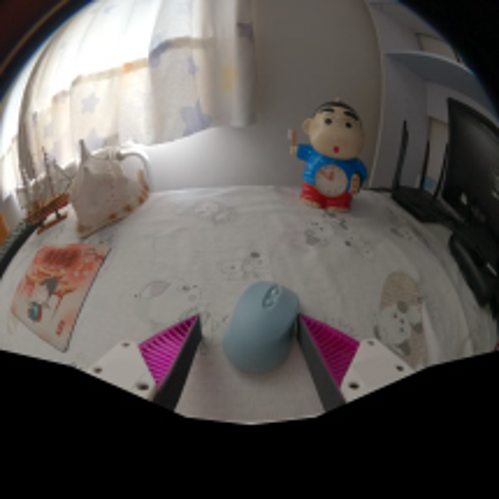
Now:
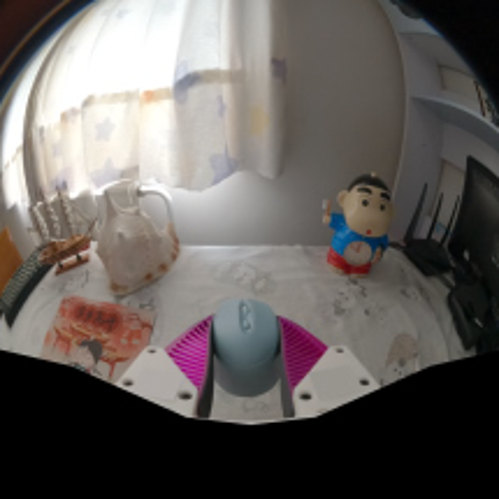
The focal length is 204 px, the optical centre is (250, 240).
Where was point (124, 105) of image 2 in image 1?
[107, 81]
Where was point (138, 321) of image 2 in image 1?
[93, 255]
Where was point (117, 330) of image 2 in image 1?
[73, 265]
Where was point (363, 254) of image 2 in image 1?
[338, 183]
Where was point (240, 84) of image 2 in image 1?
[211, 49]
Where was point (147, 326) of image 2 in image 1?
[100, 257]
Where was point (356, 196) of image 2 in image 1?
[319, 118]
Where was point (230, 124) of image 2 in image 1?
[202, 82]
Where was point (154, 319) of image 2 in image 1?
[108, 251]
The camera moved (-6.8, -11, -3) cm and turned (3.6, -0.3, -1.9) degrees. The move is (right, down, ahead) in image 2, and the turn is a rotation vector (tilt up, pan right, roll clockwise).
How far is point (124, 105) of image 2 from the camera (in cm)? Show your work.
Match in image 1: (107, 81)
Lens distortion: too large to triangulate
Estimated depth ≈ 45.3 cm
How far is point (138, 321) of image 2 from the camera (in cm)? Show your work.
Match in image 1: (93, 255)
Lens distortion: too large to triangulate
Estimated depth ≈ 29.8 cm
